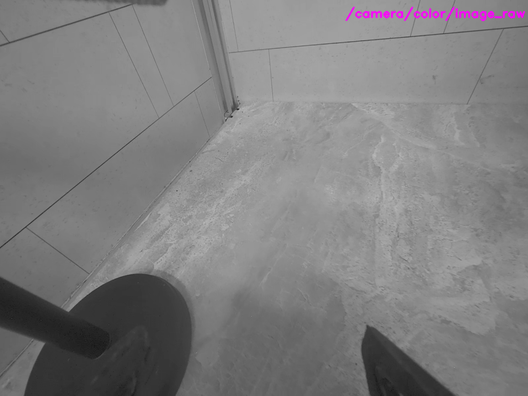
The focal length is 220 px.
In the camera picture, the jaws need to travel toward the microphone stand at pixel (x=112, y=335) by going down.
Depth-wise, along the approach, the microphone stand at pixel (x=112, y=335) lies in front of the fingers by 0.042 m.
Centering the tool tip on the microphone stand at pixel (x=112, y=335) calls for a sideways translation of 0.104 m left.
